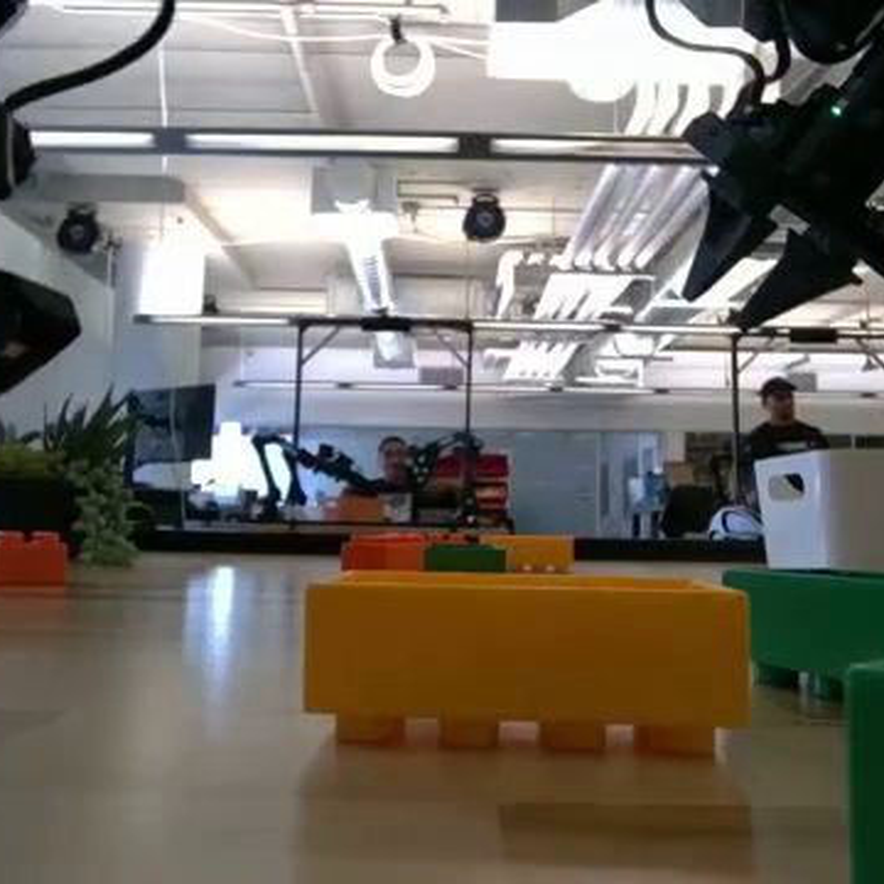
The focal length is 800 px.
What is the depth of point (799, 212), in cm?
50.0
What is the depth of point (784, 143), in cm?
50.0
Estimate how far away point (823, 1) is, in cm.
45.5
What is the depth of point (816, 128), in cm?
47.2
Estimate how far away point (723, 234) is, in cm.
50.0
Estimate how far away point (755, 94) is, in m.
0.502
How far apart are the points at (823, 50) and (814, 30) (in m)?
0.014
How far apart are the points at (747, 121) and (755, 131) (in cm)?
1.0
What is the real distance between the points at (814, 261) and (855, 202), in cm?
5.4
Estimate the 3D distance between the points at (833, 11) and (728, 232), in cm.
12.9
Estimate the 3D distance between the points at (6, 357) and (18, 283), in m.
0.054
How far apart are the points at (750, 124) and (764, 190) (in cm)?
8.3
